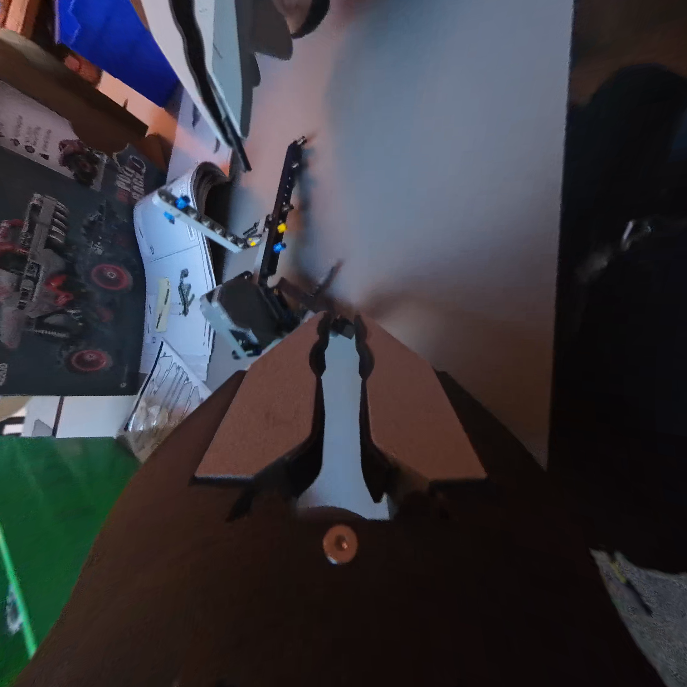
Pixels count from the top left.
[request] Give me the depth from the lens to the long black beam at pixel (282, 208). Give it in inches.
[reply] ~7.9 inches
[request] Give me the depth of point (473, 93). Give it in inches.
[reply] ~6.2 inches
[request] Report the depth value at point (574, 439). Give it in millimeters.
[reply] ~136 millimeters
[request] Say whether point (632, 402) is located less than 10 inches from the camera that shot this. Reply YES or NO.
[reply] YES
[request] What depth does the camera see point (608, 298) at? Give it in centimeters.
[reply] ~15.9 centimeters
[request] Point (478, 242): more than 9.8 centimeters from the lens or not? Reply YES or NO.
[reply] YES
